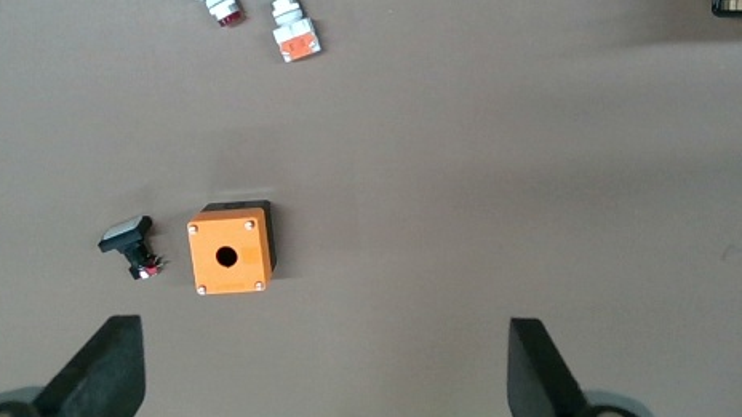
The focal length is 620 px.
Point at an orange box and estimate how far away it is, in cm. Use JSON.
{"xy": [229, 235], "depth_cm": 61.3}
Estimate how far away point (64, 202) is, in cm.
68.1
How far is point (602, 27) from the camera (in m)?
0.627
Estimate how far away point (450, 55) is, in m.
0.637
